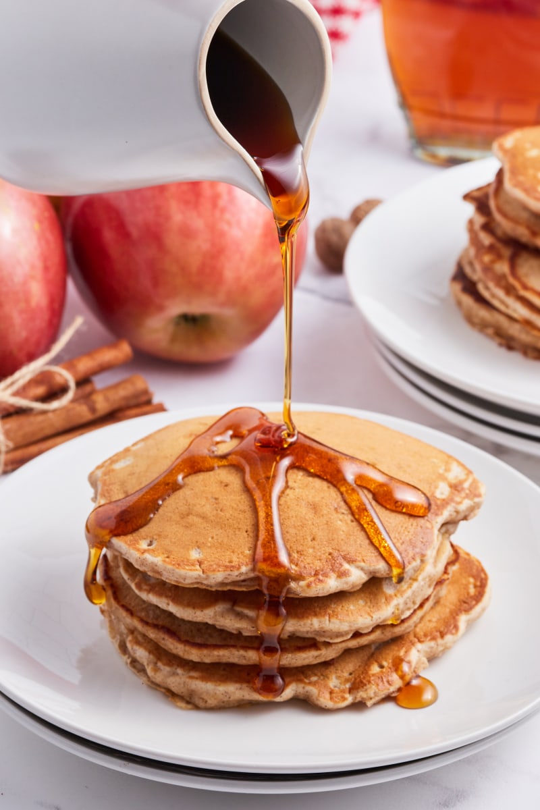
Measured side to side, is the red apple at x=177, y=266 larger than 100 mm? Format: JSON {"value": false}
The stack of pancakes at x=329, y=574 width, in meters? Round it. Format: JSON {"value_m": 0.10}
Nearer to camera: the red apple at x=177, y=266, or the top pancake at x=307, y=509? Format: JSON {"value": "top pancake"}
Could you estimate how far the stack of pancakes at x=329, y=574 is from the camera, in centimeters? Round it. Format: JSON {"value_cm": 41}
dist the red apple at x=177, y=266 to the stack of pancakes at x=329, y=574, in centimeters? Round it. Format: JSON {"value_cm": 22}
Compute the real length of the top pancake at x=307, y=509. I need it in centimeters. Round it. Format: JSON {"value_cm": 10}
